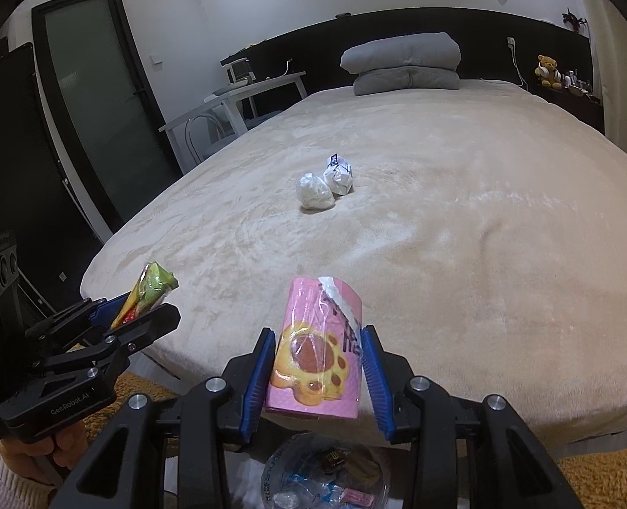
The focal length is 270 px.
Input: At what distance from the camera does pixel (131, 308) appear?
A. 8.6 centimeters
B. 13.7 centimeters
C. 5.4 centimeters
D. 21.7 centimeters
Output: B.
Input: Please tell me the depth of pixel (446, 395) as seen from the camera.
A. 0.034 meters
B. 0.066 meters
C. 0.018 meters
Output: B.
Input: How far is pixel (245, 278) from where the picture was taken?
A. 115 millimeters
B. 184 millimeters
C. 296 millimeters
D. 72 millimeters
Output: C.
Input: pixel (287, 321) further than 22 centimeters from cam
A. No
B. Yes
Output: A.
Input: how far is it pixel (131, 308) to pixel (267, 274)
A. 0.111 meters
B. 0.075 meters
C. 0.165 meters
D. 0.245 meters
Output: C.
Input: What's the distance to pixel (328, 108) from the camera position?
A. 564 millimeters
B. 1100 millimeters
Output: B.
